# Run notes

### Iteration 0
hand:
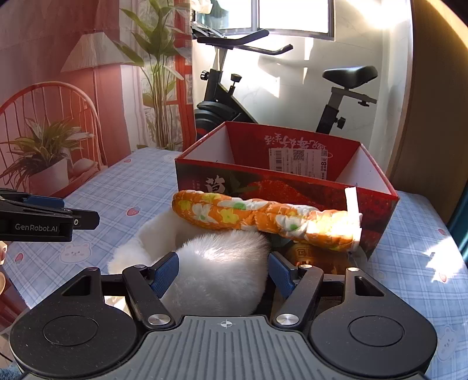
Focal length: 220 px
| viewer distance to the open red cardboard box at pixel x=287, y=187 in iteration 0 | 0.254 m |
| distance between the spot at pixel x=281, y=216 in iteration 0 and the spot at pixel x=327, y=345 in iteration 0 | 0.138 m |

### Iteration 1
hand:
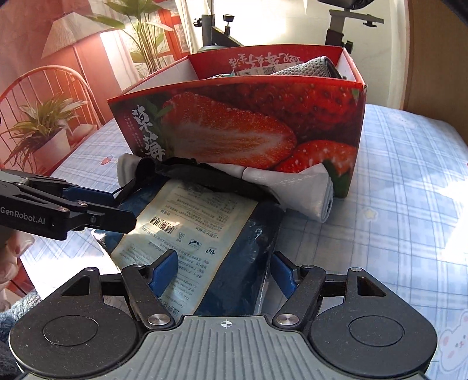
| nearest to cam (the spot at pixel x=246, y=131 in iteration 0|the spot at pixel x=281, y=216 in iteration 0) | the spot at pixel x=281, y=216 in iteration 0 |

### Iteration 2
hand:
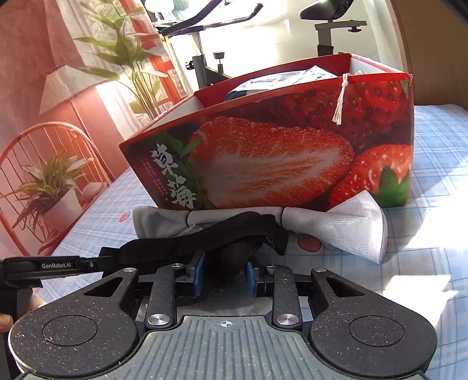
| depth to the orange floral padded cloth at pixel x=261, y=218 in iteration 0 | 0.183 m |
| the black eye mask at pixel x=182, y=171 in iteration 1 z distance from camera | 0.203 m |
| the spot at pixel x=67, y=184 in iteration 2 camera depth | 0.558 m |
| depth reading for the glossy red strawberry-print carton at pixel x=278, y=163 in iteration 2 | 0.183 m |
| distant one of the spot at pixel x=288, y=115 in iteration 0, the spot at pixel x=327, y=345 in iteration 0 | the spot at pixel x=288, y=115 in iteration 0 |
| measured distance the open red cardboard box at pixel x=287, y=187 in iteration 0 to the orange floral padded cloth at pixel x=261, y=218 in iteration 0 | 0.089 m |
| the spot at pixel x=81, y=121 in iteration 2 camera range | 0.567 m |
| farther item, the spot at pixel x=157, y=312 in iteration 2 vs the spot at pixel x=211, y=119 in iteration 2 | the spot at pixel x=211, y=119 in iteration 2 |
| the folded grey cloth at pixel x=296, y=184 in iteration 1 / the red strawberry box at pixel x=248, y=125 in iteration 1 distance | 0.070 m |
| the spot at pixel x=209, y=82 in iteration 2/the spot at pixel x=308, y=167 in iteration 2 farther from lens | the spot at pixel x=209, y=82 in iteration 2 |
